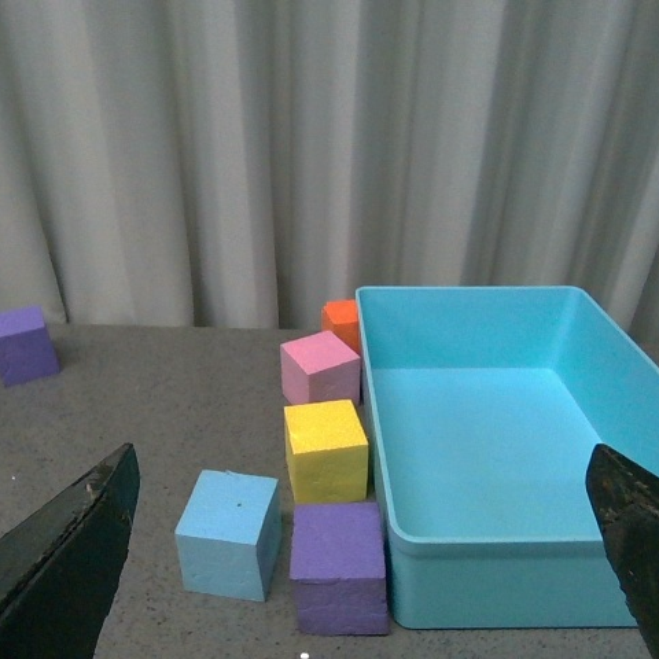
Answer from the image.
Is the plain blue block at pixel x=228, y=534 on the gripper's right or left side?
left
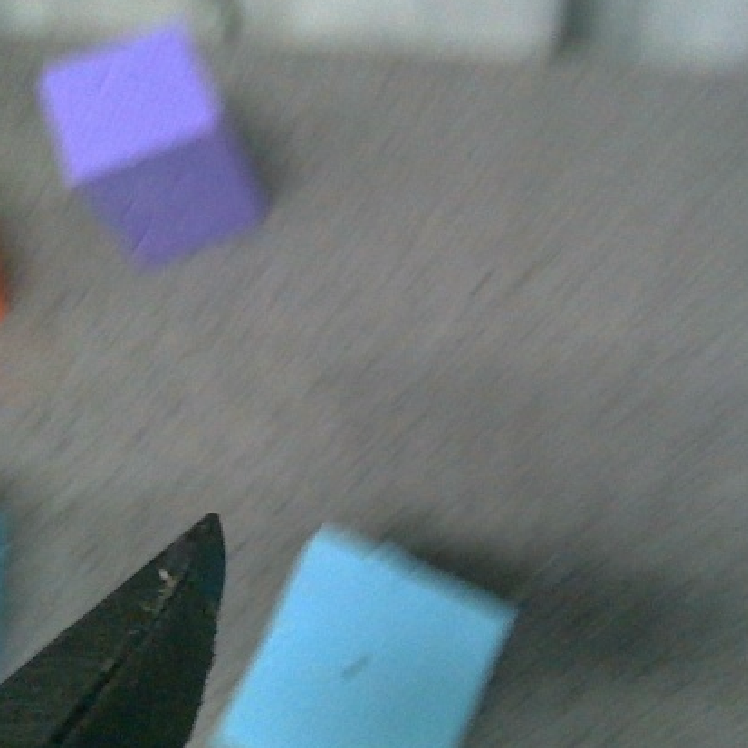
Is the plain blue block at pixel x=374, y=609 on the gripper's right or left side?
left
